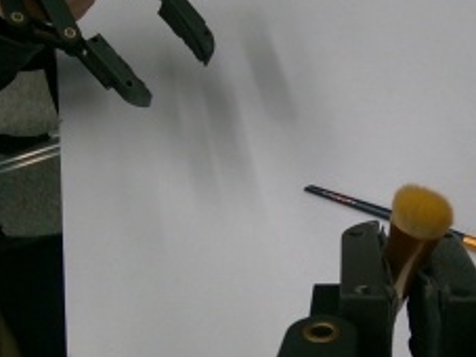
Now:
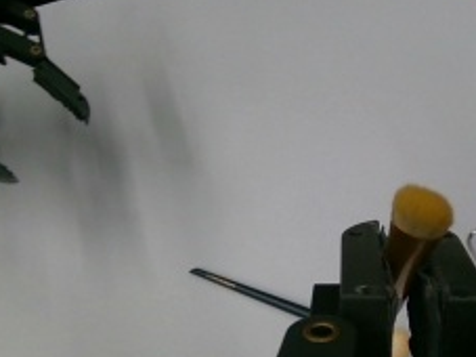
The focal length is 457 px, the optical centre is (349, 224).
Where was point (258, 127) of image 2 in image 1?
[369, 57]
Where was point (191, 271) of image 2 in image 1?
[306, 189]
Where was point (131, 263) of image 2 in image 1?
[242, 187]
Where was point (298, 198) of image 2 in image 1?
[418, 124]
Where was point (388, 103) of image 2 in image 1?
out of view
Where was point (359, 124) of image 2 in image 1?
out of view
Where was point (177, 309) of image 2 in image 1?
[293, 232]
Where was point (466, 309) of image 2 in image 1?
on the gripper
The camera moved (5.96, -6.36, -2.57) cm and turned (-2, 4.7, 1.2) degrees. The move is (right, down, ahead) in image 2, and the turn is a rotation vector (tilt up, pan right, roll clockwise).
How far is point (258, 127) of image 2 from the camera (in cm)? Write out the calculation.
Same point in image 1: (369, 57)
Lens distortion: small
Corrected for the turn = (369, 57) rotated by (2, -4.7, -1.2) degrees = (328, 39)
Disparity in y = 39 - 127 = -88 px
Pixels from centre = 39 - 224 = -185 px
Depth = (focal length * move down - pixels from centre * move ahead) / disparity = (457 * (-6.36) - (-185) * (-2.57)) / (-88) = (-2906.52 - 475.45) / (-88) = -3381.97 / (-88) = 38.4 cm
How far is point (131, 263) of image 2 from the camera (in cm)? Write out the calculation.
Same point in image 1: (242, 187)
Lens distortion: small
Corrected for the turn = (242, 187) rotated by (2, -4.7, -1.2) degrees = (200, 173)
Disparity in y = 173 - 263 = -90 px
Pixels from centre = 173 - 224 = -51 px
Depth = (focal length * move down - pixels from centre * move ahead) / disparity = (457 * (-6.36) - (-51) * (-2.57)) / (-90) = (-2906.52 - 131.07) / (-90) = -3037.59 / (-90) = 33.8 cm
